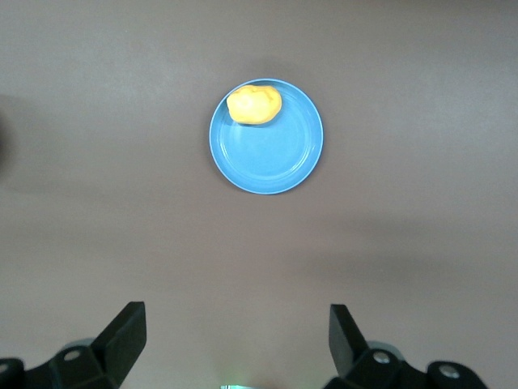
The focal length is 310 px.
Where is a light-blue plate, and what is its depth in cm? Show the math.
Location: (267, 158)
Edges: (266, 79), (266, 194)
Size in pixels = 194 - 79 = 115 px
True size ≈ 20.0 cm
Depth = focal length × true size / size in pixels = 310 × 20.0 / 115 = 53.9 cm
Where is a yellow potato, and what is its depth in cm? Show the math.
Location: (254, 104)
Edges: (227, 104), (281, 104)
Size in pixels = 281 - 227 = 54 px
True size ≈ 8.9 cm
Depth = focal length × true size / size in pixels = 310 × 8.9 / 54 = 51.1 cm
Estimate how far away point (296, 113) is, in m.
0.550
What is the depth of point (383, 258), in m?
0.603
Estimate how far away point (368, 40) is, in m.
0.535
